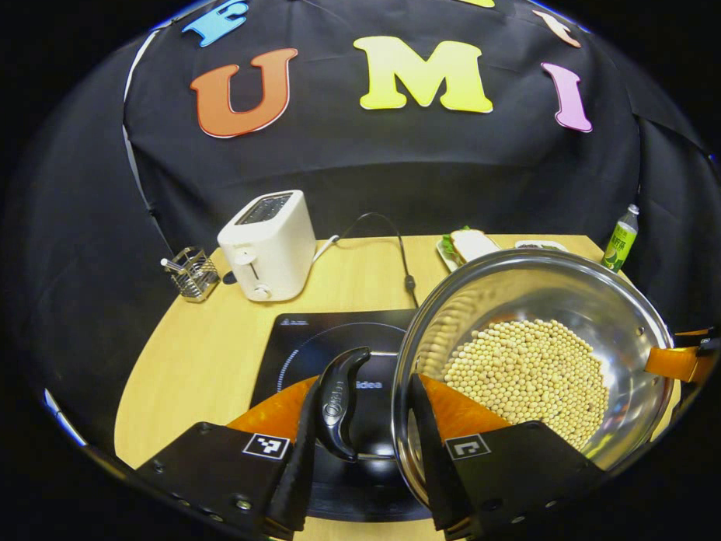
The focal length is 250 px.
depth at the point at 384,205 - 62.7 cm
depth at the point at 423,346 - 15.6 cm
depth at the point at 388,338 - 30.1 cm
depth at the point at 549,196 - 57.1 cm
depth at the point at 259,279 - 39.0 cm
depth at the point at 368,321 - 32.9 cm
